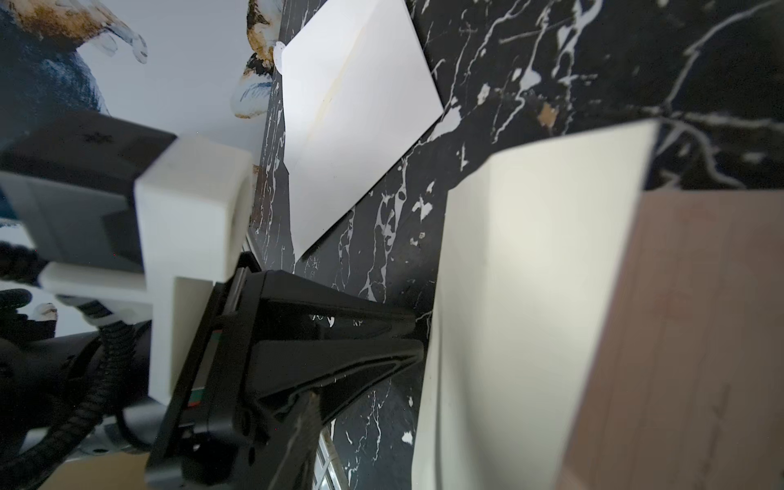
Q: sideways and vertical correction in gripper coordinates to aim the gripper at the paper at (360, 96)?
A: 1.7 cm to the left, then 9.1 cm up.
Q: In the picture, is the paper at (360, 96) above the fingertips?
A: Yes.
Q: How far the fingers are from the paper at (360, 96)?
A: 19.6 cm.
